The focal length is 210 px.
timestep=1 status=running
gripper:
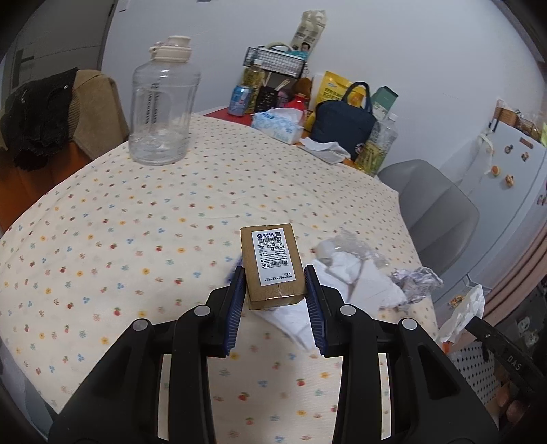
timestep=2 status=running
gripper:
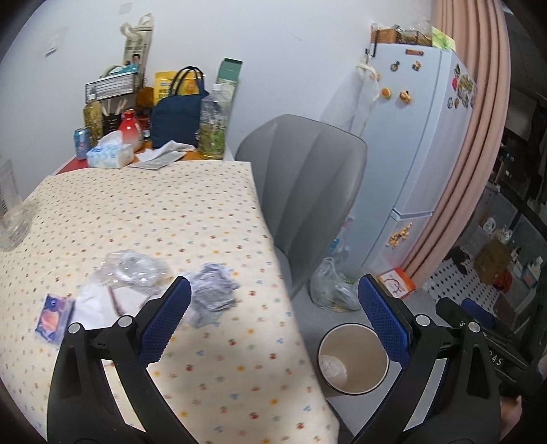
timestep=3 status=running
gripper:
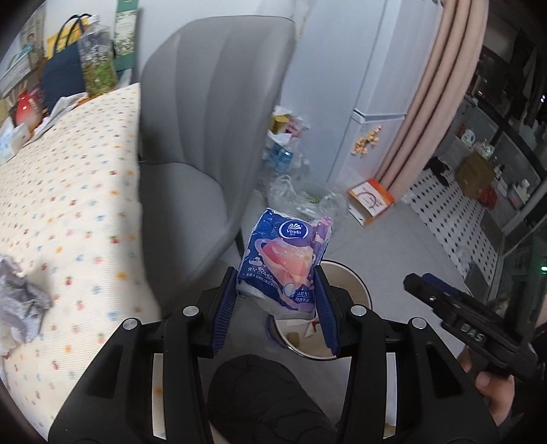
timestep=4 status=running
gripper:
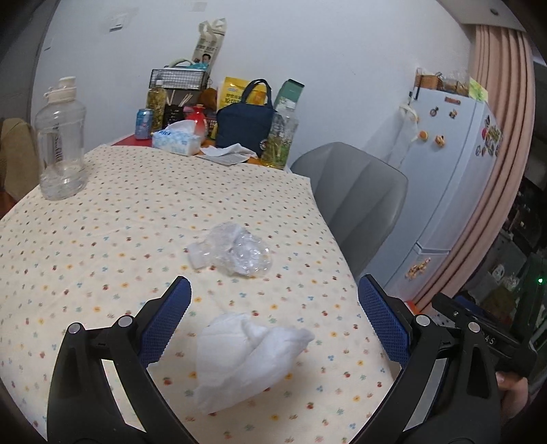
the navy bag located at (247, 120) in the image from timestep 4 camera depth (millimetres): 664
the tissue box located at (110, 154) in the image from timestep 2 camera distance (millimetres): 428
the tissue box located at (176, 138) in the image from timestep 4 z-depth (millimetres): 532
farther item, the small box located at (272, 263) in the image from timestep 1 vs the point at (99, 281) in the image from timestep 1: point at (99, 281) in the image from timestep 1
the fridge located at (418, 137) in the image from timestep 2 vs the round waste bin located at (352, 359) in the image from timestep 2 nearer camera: round waste bin
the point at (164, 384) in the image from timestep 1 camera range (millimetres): 111
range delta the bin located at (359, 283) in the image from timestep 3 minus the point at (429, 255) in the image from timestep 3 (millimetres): -583
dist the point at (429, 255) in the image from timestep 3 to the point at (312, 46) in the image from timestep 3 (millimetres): 1343
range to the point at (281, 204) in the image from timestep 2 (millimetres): 753
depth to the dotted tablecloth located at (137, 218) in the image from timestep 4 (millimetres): 282
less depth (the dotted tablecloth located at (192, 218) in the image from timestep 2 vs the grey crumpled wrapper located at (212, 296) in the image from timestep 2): grey crumpled wrapper
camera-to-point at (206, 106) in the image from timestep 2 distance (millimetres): 516
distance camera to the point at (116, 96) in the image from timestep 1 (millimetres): 380
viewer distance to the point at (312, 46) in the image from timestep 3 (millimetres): 682
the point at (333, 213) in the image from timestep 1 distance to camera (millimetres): 379
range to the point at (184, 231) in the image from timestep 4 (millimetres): 296
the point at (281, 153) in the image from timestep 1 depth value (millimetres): 518
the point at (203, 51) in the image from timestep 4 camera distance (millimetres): 684
